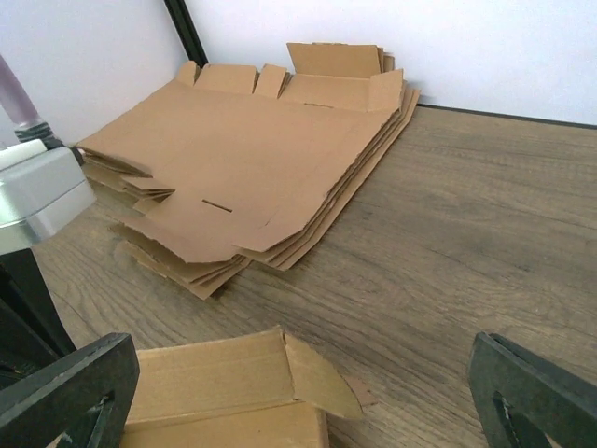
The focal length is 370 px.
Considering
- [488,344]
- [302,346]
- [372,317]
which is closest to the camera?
[488,344]

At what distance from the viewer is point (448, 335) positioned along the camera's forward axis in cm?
31.6

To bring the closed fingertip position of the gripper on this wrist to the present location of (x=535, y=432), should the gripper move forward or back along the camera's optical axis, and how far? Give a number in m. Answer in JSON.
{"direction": "back", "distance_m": 0.018}

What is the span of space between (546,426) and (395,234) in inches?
13.57

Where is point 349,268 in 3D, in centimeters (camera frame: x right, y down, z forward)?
(5.6, 4.7, 38.8)

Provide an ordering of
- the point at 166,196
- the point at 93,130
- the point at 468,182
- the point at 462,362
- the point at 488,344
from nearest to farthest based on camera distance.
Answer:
the point at 488,344 < the point at 462,362 < the point at 468,182 < the point at 166,196 < the point at 93,130

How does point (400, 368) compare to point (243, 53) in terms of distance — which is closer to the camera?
point (400, 368)

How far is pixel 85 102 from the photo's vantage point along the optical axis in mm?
681

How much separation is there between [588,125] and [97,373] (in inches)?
23.43

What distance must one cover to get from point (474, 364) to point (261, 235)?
1.106 feet

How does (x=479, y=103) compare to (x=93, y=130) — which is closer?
(x=479, y=103)

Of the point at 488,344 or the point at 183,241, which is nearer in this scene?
the point at 488,344

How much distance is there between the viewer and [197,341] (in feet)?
1.205

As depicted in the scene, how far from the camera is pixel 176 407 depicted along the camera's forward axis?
186mm

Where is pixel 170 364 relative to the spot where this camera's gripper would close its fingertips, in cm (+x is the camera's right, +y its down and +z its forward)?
(-6.4, 3.5, 8.5)

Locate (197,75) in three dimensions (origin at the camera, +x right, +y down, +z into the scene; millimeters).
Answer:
(-216, -322, 785)

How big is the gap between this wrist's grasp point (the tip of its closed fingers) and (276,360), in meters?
0.094

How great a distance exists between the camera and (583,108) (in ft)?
1.531

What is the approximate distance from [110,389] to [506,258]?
1.207 ft

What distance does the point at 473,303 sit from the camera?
330 millimetres

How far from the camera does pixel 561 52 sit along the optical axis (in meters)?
0.438

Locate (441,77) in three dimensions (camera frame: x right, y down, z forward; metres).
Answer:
(0.218, -0.221, 0.544)

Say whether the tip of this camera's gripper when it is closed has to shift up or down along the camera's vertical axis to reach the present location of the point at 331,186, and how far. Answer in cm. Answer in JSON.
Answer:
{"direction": "up", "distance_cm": 8.0}

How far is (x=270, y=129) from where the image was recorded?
1.957ft

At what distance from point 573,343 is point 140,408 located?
320mm

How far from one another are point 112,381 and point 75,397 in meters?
0.014

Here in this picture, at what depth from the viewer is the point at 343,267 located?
15.36 inches
